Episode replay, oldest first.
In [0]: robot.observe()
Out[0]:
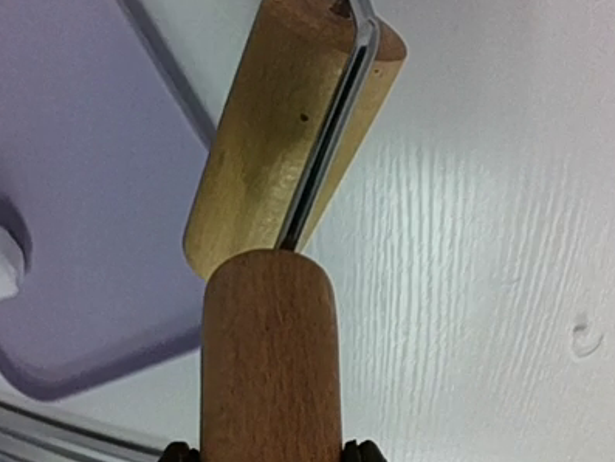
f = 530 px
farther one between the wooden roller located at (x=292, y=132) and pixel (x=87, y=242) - pixel (x=87, y=242)
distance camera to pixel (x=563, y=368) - 24.3 cm
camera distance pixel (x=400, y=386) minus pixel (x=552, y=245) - 4.2 cm
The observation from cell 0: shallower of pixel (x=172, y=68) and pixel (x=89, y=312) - pixel (x=172, y=68)
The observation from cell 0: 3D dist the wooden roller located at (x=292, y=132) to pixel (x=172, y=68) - 11.8 cm
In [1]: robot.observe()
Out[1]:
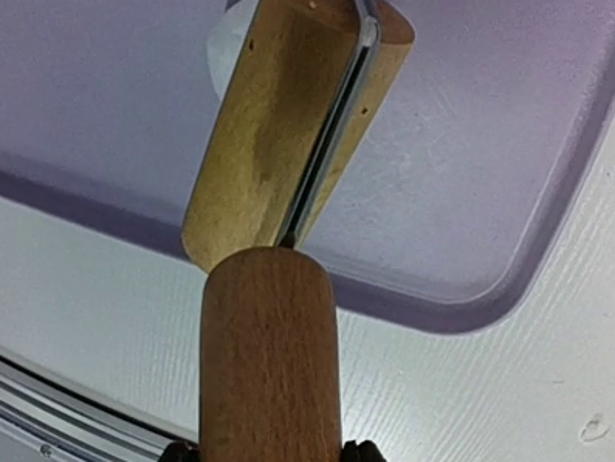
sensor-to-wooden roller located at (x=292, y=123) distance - 12.8 cm
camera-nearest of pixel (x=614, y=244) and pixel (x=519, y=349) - pixel (x=614, y=244)
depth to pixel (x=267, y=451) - 8.0 cm
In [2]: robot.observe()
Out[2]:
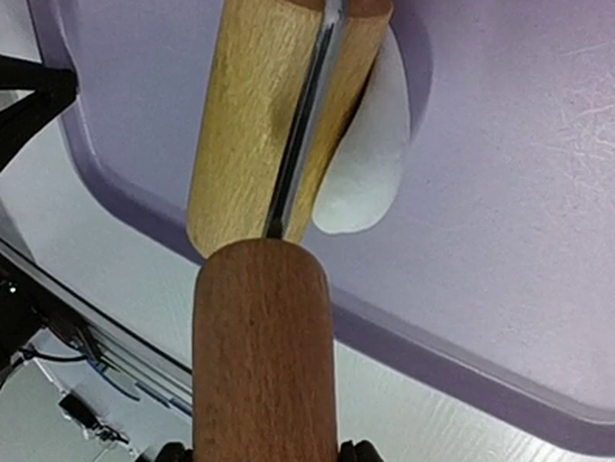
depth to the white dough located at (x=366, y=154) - 12.8 cm
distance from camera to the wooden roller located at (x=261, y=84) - 11.3 cm
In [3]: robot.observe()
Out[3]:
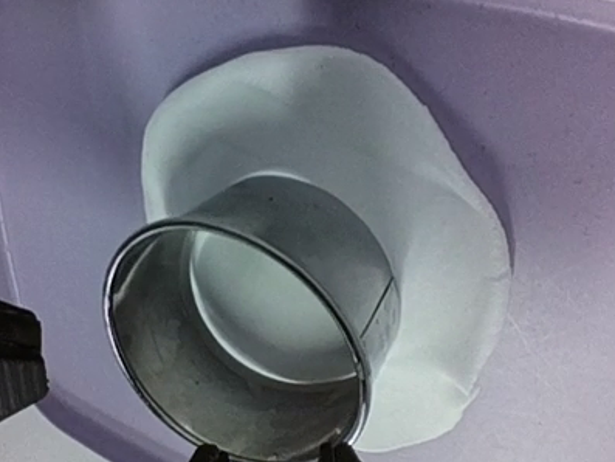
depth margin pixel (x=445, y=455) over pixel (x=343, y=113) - 3.2 cm
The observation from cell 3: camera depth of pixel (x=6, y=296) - 22.6 cm
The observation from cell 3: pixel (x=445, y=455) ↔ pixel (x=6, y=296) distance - 20.2 cm
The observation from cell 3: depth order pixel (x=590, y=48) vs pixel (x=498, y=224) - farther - pixel (x=498, y=224)
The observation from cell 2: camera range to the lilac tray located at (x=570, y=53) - 10.0 cm
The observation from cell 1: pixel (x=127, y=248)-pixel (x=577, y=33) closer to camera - pixel (x=577, y=33)
